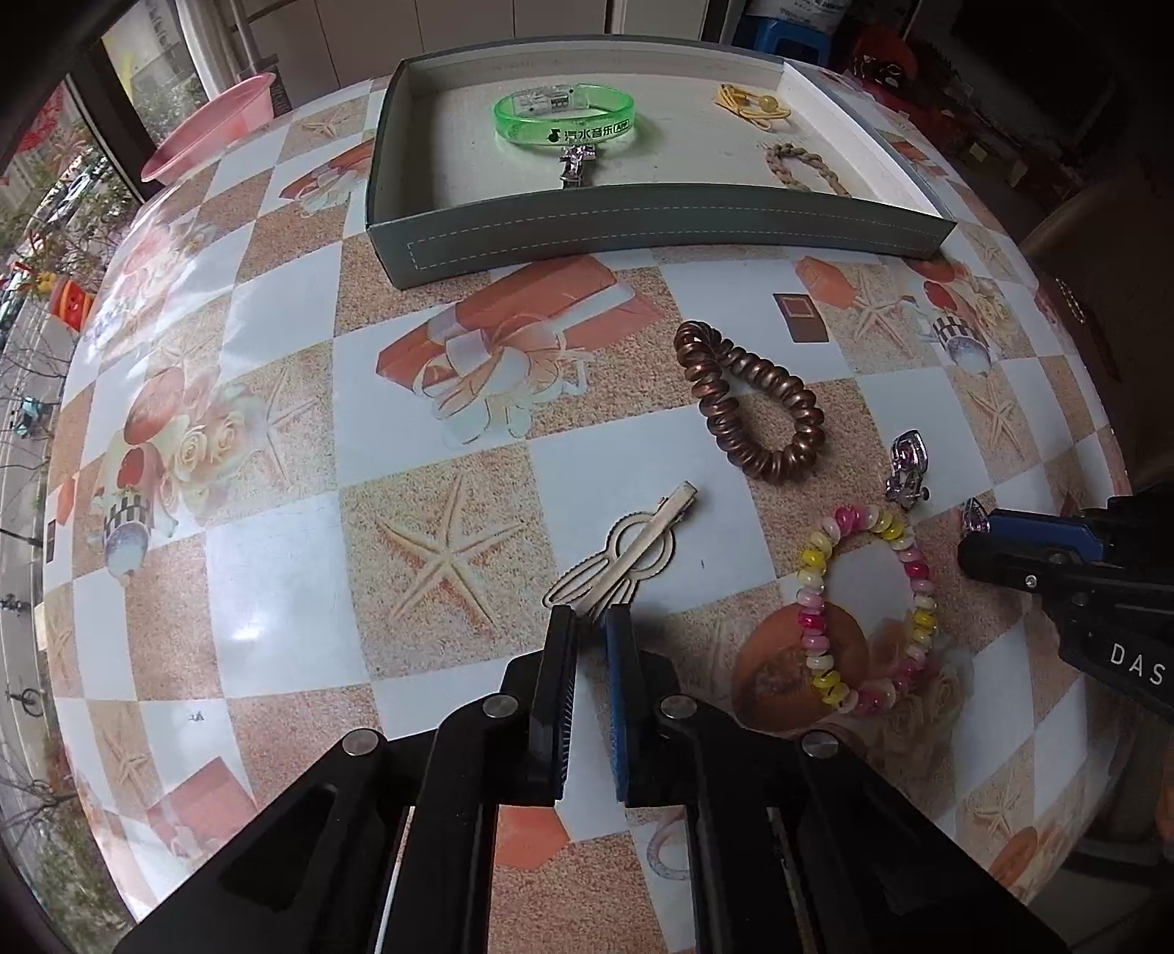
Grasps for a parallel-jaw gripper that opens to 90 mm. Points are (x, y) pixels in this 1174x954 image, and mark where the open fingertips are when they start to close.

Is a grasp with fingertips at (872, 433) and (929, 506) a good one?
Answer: Yes

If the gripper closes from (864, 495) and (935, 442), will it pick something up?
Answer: No

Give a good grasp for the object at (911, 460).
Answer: [[868, 431], [935, 498]]

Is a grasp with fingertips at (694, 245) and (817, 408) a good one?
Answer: No

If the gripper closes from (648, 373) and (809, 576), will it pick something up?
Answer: No

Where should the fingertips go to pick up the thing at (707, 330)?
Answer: [[679, 456], [787, 363]]

